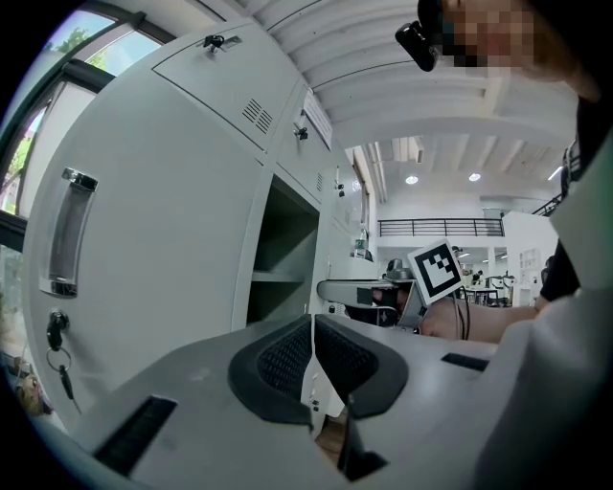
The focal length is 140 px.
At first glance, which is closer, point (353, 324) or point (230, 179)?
point (353, 324)

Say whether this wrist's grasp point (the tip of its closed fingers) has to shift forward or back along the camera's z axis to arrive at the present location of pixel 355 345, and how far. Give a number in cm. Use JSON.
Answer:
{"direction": "back", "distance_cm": 4.8}

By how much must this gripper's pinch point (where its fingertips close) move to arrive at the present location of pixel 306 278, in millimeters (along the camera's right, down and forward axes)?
(-19, 61, 377)

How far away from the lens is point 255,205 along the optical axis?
0.804 feet

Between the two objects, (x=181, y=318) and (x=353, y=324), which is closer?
(x=353, y=324)

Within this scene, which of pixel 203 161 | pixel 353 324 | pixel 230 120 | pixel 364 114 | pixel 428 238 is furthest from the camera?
pixel 428 238

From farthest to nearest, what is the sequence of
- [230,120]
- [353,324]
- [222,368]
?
[230,120] → [353,324] → [222,368]

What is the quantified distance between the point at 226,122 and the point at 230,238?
0.20m

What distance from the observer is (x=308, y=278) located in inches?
18.91

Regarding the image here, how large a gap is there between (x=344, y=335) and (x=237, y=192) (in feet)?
0.77

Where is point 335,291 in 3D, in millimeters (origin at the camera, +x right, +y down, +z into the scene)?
(36, 65, 192)

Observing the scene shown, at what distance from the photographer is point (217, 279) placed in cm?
18.6

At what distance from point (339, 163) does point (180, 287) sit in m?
0.72

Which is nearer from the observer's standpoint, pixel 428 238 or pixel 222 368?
pixel 222 368

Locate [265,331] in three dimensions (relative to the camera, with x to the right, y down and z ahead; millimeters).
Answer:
(-25, 50, 74)

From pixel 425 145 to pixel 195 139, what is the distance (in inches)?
220.64

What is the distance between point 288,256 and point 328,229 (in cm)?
18.0

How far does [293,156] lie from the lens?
1.110ft

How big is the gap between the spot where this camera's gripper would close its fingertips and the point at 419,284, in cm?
12.2

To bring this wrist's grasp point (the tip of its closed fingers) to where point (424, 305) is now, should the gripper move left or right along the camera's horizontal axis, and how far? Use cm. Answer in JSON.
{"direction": "right", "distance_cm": 12.4}

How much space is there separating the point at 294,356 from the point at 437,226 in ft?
24.07

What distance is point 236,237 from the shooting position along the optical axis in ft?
0.70

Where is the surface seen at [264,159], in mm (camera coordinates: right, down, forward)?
(-88, -170, 258)

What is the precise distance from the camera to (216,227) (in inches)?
7.28

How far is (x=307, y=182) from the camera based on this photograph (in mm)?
396

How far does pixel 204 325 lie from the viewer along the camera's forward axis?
16.1 centimetres

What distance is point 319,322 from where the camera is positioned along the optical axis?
0.10m
